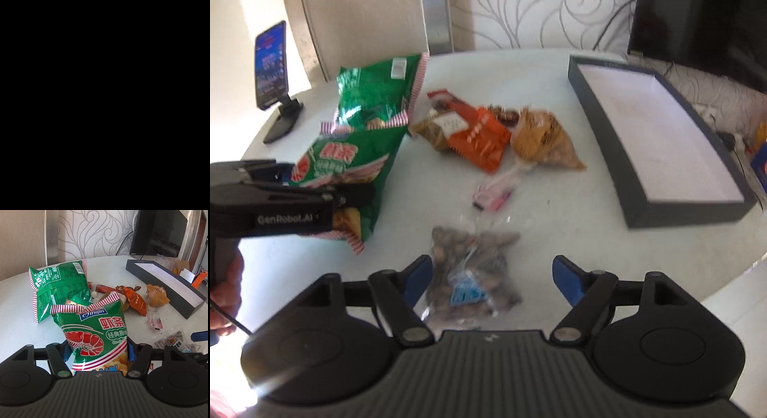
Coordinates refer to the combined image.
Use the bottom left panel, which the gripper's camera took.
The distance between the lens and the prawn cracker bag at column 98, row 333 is 0.120m.
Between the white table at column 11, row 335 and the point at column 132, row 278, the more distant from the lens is the point at column 132, row 278.
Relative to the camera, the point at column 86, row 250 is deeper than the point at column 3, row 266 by 0.255m.
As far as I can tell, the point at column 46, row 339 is 0.181m from the camera.
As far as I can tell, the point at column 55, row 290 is 0.186m from the camera.
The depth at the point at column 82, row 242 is 0.532m.
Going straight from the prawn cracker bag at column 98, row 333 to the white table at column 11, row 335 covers 0.171m.
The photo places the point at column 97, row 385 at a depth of 0.052m.
